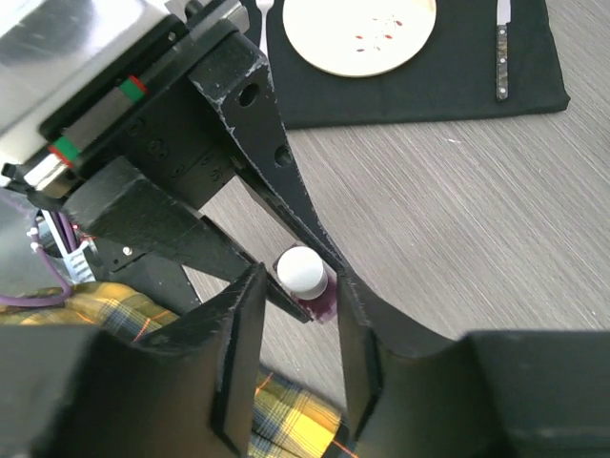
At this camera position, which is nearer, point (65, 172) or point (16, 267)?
point (65, 172)

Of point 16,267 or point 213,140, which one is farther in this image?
point 16,267

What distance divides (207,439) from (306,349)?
0.370 metres

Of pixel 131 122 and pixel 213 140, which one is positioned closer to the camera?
pixel 131 122

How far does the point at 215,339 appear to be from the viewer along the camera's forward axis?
0.244 feet

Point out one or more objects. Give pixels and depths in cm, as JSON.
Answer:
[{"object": "cap", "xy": [302, 269], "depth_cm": 12.4}]

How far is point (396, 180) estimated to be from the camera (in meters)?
0.464

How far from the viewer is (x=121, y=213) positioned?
0.101 meters

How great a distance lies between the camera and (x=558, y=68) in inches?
18.36

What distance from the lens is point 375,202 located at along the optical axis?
46.0 cm

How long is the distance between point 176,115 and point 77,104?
0.087ft

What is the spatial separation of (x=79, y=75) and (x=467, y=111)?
471mm

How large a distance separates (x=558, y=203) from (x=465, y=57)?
0.220m

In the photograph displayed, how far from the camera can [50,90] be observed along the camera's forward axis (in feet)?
0.292

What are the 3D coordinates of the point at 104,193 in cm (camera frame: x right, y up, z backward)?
(-5.3, 0.9, -9.7)

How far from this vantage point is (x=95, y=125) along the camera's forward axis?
0.325ft

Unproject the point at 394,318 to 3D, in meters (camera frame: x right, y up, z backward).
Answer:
(0.021, -0.021, -0.089)

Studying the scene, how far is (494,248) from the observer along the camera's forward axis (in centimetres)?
43.6
